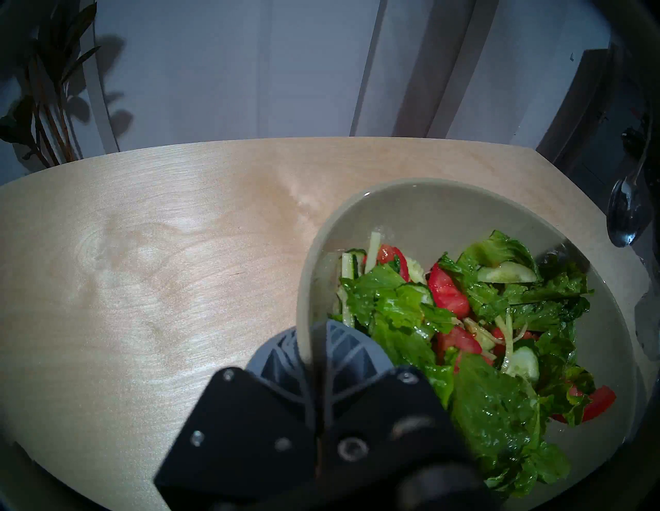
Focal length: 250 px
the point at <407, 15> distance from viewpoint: 1.172m
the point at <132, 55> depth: 0.894m
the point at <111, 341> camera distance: 0.156m
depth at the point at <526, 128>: 1.983m
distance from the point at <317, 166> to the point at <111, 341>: 0.294m
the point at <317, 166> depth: 0.338m
